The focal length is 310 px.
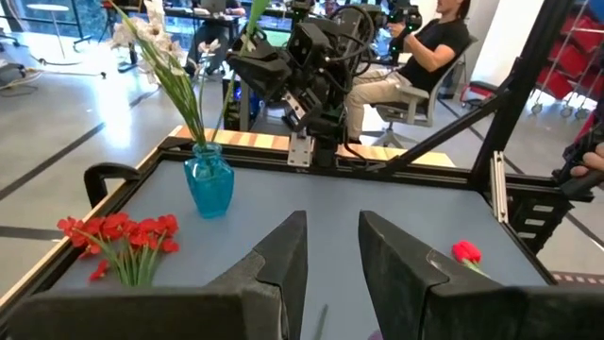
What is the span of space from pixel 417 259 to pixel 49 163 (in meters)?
2.779

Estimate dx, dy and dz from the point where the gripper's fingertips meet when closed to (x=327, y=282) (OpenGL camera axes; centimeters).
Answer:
(2.2, -14.3, -34.0)

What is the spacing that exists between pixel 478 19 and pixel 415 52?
2598 mm

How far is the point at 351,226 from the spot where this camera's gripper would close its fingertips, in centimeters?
46.9

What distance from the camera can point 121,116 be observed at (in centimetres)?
293.4

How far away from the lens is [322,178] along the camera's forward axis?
69.6 centimetres

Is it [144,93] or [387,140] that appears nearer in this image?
[387,140]

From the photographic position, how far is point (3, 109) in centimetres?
280.5

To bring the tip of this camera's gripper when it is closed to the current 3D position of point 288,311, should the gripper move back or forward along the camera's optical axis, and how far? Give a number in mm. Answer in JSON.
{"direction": "back", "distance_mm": 43}

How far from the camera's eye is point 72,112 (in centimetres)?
289.9

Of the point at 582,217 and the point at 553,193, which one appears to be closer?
the point at 553,193

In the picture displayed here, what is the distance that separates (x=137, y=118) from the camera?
292.9 centimetres

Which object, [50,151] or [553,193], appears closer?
[553,193]

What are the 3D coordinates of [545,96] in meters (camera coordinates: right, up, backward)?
(3.550, 1.122, -4.454)

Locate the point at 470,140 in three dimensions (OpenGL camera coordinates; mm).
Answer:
(1739, 344, -3197)

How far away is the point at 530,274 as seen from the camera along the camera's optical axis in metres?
0.506

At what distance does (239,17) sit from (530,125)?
383.2 cm

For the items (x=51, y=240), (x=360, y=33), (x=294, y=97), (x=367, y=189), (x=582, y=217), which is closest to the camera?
(x=294, y=97)

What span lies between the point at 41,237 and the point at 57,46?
3839mm

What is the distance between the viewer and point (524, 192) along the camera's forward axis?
2.348ft

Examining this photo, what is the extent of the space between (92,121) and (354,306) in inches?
125.55

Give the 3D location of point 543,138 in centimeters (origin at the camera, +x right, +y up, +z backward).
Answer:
(271.7, 39.5, -345.0)

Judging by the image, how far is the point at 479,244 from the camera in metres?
0.558

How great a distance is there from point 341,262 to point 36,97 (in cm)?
396.0

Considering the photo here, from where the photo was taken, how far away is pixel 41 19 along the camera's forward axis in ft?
13.147

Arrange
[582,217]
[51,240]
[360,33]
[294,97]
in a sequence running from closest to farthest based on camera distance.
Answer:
[294,97] → [360,33] → [51,240] → [582,217]

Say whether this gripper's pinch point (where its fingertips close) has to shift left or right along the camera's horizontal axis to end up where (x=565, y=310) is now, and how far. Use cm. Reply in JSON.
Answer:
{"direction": "right", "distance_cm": 2.0}
